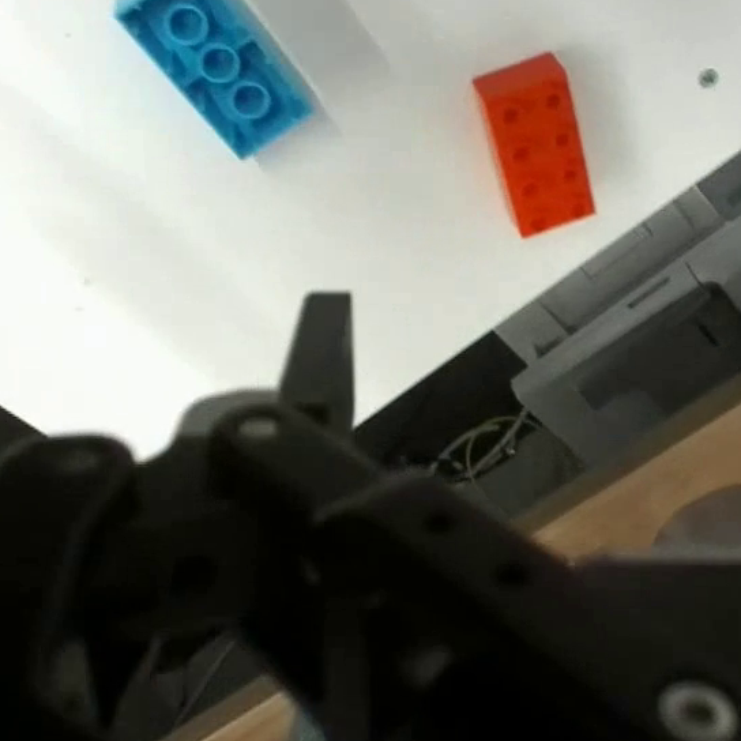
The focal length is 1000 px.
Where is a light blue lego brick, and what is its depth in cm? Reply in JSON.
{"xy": [214, 51], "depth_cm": 33.4}
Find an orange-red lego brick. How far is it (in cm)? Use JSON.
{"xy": [534, 146], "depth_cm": 36.6}
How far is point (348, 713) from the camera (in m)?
0.101
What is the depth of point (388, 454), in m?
1.391
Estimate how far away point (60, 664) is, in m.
0.080
